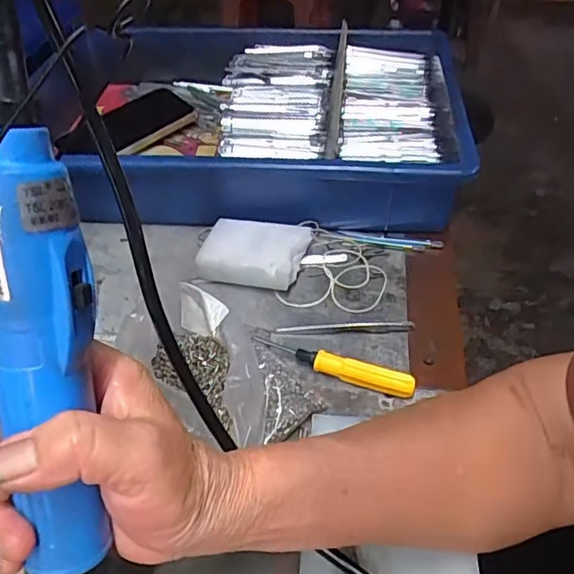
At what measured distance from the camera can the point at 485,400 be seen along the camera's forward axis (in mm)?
287

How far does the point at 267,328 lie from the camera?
0.418m

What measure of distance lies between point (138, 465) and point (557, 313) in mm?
1193

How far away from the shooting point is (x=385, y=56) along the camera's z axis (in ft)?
1.935

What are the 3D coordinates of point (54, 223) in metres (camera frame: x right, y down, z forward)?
(-0.073, -0.020, 0.172)

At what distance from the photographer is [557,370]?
0.935ft

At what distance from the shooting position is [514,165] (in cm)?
132.5

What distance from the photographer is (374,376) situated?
14.55 inches

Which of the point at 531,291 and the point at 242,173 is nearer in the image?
the point at 242,173

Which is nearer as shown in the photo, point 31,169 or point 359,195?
point 31,169

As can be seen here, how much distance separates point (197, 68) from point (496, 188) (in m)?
0.918

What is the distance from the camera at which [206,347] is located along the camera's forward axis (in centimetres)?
39.3

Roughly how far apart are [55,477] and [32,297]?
0.193 feet

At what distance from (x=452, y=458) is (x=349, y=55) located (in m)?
0.462

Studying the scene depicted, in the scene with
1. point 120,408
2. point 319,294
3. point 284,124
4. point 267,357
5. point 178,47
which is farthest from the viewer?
point 178,47

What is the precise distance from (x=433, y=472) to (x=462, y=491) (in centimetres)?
1.8

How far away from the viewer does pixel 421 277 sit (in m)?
0.469

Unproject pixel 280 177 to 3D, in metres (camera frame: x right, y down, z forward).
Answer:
(-0.005, -0.088, 0.443)

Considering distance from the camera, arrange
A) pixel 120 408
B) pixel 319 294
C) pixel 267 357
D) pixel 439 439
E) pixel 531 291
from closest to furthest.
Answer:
pixel 120 408, pixel 439 439, pixel 267 357, pixel 319 294, pixel 531 291

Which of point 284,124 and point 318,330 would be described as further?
point 284,124

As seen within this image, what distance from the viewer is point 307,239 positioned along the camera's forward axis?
451 millimetres

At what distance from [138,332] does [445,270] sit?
0.859 ft

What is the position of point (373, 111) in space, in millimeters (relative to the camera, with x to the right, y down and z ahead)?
(83, -166, 523)
